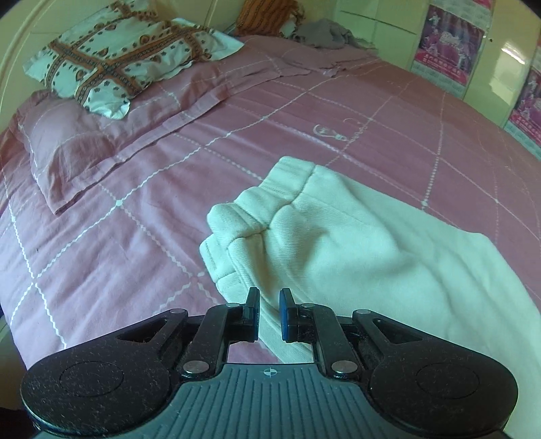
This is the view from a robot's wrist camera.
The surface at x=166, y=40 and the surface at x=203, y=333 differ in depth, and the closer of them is the surface at x=203, y=333.
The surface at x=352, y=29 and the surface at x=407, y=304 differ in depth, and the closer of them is the surface at x=407, y=304.
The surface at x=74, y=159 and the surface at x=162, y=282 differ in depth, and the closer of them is the surface at x=162, y=282.
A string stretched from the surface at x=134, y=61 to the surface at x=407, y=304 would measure 21.4 in.
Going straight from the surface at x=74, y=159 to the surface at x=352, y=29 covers 69.9 in.
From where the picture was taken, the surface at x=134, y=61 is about 12.6 in away.
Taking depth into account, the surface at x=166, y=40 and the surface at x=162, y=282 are 18.7 in apart.
